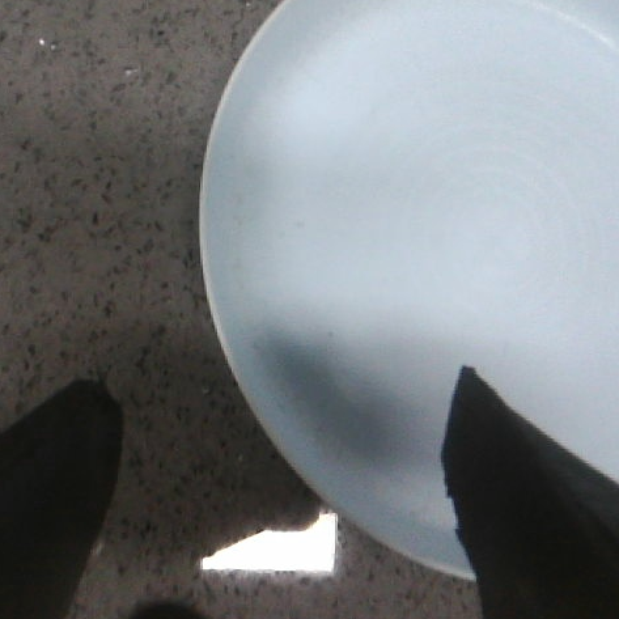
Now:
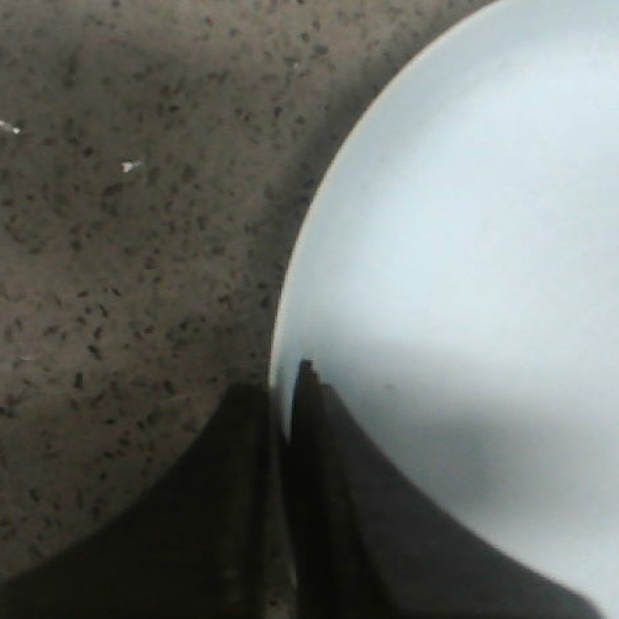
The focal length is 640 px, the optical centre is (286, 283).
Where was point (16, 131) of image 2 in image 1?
[51, 47]
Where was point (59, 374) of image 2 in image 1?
[81, 210]
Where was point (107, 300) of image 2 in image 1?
[114, 161]
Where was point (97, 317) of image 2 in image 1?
[107, 172]
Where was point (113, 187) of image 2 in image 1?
[117, 85]
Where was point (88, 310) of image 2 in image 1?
[101, 168]
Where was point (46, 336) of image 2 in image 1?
[72, 184]
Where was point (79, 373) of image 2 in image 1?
[95, 210]
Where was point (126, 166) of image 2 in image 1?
[126, 71]
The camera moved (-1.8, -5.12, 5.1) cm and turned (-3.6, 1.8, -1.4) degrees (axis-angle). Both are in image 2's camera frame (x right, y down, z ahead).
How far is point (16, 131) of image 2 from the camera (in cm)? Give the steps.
In image 1: (51, 47)
Lens distortion: small
With the camera's turn undone = (51, 47) rotated by (3.6, -1.8, 1.4) degrees = (28, -9)
Disparity in y = -9 - 131 = -140 px
Pixels from centre = -9 - 283 = -292 px
Depth = (focal length × move down - pixels from centre × move ahead) / disparity = (640 × (-5.12) - (-292) × 5.1) / (-140) = (-3276.8 - (-1489.2)) / (-140) = -1787.6 / (-140) = 12.8 cm
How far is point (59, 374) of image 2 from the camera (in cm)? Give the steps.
In image 1: (81, 210)
Lens distortion: small
With the camera's turn undone = (81, 210) rotated by (3.6, -1.8, 1.4) degrees = (59, 163)
Disparity in y = 163 - 374 = -211 px
Pixels from centre = 163 - 283 = -120 px
Depth = (focal length × move down - pixels from centre × move ahead) / disparity = (640 × (-5.12) - (-120) × 5.1) / (-211) = (-3276.8 - (-612)) / (-211) = -2664.8 / (-211) = 12.6 cm
